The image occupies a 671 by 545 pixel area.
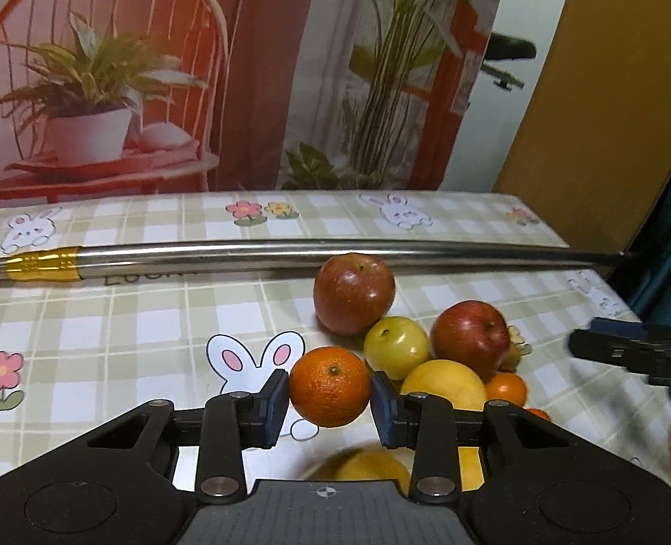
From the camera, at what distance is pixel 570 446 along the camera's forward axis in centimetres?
6.4

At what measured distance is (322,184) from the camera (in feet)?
2.318

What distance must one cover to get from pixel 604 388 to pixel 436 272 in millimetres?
236

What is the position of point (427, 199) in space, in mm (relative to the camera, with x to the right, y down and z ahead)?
(139, -110, 534)

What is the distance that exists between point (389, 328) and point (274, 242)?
0.433 feet

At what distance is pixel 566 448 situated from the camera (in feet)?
0.206

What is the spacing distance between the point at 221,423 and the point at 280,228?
32.2 cm

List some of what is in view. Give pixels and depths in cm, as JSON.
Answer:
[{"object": "long metal rod", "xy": [315, 253], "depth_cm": 32.9}, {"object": "lemon", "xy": [445, 385], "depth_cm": 21.3}, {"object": "small mandarin", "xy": [506, 388], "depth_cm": 24.5}, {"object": "yellow-green fruit", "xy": [396, 346], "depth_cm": 24.6}]

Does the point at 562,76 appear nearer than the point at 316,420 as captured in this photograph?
No

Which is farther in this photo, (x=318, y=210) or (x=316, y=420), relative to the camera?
(x=318, y=210)

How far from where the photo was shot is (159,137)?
0.510 m

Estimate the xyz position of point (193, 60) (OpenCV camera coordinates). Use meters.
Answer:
(-0.207, -0.321, 0.451)

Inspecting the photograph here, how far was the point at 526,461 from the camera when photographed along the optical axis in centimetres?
6.1

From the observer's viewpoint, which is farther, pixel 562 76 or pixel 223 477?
pixel 562 76

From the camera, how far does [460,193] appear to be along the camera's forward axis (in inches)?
23.25

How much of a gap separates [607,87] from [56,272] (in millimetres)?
822

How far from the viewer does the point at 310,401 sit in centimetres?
13.9

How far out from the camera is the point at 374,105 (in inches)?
24.73
